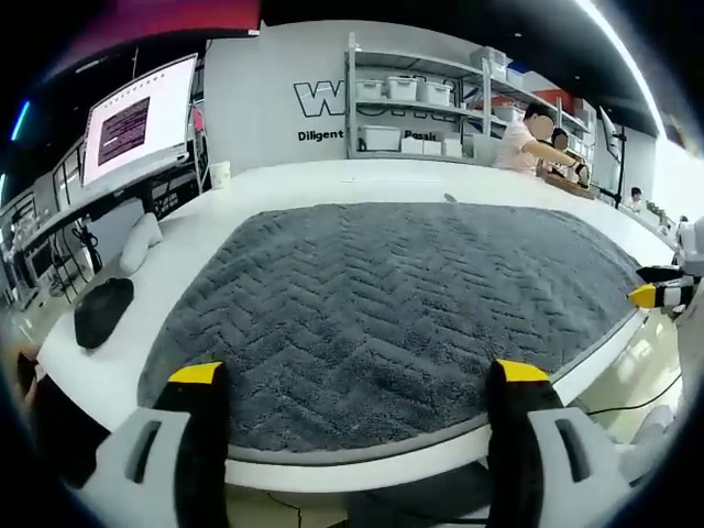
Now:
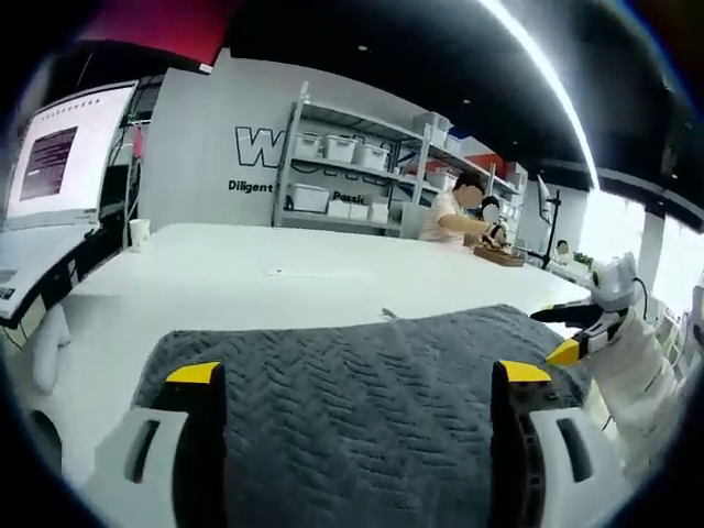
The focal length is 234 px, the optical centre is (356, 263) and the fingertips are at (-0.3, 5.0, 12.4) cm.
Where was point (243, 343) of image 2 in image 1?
[316, 212]
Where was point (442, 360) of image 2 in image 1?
[496, 227]
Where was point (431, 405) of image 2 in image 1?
[480, 247]
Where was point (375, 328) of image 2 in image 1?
[436, 204]
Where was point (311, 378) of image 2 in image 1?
[374, 224]
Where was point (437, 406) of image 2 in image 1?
[485, 249]
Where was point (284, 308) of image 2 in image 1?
[357, 199]
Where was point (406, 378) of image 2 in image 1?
[458, 230]
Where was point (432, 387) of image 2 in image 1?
[482, 238]
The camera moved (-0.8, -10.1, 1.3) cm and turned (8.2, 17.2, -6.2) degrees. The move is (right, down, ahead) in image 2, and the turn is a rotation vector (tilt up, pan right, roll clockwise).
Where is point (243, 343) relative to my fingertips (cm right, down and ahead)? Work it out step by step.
Same point in image 1: (316, 212)
Lens distortion: too large to triangulate
Depth ≈ 23.9 cm
Right of the camera ≈ -13.3 cm
Down from the camera ≈ 9.4 cm
From the fingertips = (right, down, depth) - fingertips = (-13.3, 9.4, 23.9) - (-0.3, 5.0, 12.4) = (-13.0, 4.4, 11.5) cm
Between the fingers? no
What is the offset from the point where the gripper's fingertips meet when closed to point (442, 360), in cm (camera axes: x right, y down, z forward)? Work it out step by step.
Same point in image 1: (496, 227)
Lens distortion: too large to triangulate
Depth ≈ 27.7 cm
Right of the camera ≈ 11.4 cm
Down from the camera ≈ 12.8 cm
From the fingertips = (right, down, depth) - fingertips = (11.4, 12.8, 27.7) - (-0.3, 5.0, 12.4) = (11.7, 7.8, 15.3) cm
Between the fingers? no
